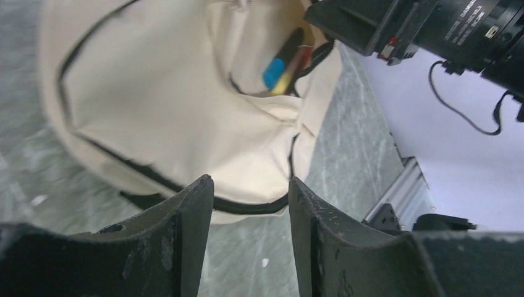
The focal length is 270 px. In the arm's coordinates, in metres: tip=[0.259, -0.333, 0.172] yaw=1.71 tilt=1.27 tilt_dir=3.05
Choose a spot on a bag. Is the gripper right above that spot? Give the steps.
Bag: at (115, 60)
Where the gripper would land: (161, 204)
Error right in the image: about -0.072 m
Error up in the image: about 0.092 m
Image right, in the arm's axes = (cos(yaw), sin(yaw)) = (cos(1.71), sin(1.71)) = (-0.139, 0.990)
Image up, in the arm's axes = (-sin(yaw), cos(yaw)) = (-0.990, -0.139)
Move = error right * image right + error up * image up = -0.072 * (-0.139, 0.990) + 0.092 * (-0.990, -0.139) = (-0.081, -0.084) m
Goal = tip + move = (0.259, -0.333) + (-0.081, -0.084) = (0.178, -0.417) m
Length of the move = sqrt((-0.081)^2 + (-0.084)^2) = 0.117 m
Lined up (within 0.02 m)? 0.117 >= 0.02, so no
